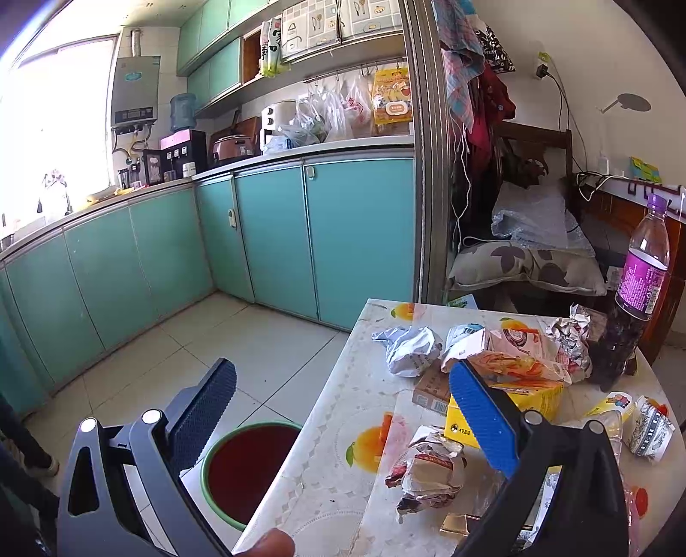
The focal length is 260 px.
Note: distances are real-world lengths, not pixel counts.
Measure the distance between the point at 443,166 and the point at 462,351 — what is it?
383mm

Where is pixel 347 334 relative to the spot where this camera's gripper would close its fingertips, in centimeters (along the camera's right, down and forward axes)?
(1.9, 16.1, 98.5)

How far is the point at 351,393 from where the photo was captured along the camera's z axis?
0.887 feet

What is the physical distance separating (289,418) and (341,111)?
120.4 cm

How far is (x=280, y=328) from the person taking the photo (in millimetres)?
1182

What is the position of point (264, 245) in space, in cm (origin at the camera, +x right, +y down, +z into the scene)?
(-35.5, -19.4, 113.5)

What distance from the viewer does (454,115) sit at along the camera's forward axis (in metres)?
0.51

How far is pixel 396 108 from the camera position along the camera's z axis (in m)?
0.96

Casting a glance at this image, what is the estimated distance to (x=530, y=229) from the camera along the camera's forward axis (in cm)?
58.3

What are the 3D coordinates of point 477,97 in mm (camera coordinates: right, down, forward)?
(418, -596, 580)

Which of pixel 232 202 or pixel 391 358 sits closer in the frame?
pixel 391 358

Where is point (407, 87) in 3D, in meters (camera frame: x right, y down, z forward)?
(0.283, -0.892, 0.891)

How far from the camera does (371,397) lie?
10.41 inches

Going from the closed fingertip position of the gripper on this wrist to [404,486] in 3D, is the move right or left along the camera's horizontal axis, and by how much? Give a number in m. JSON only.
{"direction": "right", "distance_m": 0.038}

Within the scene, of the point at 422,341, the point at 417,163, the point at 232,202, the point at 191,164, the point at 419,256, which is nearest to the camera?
the point at 422,341

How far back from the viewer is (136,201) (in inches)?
38.82

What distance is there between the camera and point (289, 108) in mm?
1023

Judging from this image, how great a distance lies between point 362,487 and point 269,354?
0.91 m

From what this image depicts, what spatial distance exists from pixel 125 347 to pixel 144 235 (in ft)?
2.00

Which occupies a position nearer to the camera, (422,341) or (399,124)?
(422,341)

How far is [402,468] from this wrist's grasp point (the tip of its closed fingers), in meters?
0.10

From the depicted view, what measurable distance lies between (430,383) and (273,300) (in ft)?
3.64

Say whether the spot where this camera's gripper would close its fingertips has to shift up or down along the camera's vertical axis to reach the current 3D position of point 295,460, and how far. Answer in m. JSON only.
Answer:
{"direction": "down", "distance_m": 0.119}

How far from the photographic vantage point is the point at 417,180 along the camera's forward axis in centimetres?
48.4

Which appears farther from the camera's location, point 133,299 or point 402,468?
point 133,299

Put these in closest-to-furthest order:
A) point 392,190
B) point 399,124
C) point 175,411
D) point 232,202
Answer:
1. point 175,411
2. point 392,190
3. point 399,124
4. point 232,202

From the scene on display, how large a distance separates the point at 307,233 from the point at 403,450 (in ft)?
2.89
